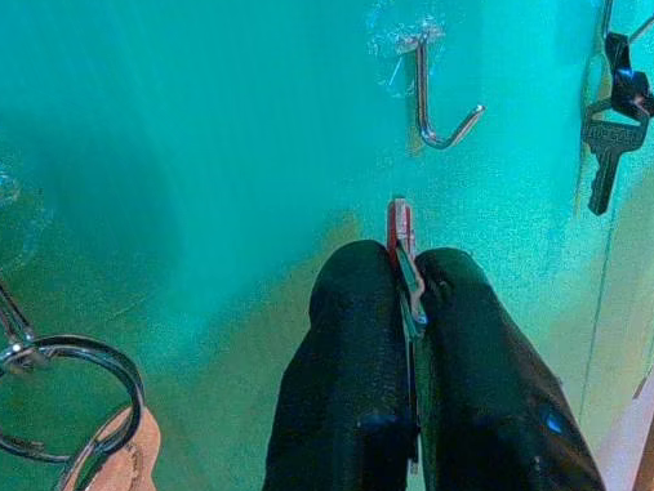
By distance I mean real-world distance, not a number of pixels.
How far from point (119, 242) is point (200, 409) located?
42 mm

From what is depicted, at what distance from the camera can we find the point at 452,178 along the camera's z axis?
13.5cm

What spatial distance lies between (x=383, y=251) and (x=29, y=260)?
58 millimetres

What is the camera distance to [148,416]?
100 millimetres

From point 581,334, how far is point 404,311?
21.3 cm

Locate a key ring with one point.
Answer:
[56,396]

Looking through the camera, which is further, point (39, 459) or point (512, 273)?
point (512, 273)

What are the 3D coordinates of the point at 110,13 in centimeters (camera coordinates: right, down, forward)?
(-3.0, -3.2, 7.2)

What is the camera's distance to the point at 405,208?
0.104m

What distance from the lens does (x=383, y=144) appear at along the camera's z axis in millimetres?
114

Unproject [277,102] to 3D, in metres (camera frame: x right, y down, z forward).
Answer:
(-0.009, -0.026, 0.093)

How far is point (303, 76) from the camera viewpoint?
0.095 meters

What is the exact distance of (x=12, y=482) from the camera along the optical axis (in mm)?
88

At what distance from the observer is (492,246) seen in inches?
6.50

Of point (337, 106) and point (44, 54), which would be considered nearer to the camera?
point (44, 54)

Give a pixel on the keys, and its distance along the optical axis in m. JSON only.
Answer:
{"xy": [400, 241], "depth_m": 0.096}

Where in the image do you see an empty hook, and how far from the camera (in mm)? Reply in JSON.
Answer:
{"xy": [423, 101], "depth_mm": 116}

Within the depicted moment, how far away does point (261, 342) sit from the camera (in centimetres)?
11.3

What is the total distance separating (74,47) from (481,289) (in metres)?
0.067

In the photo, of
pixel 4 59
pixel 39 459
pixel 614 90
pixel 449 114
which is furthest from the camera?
pixel 614 90
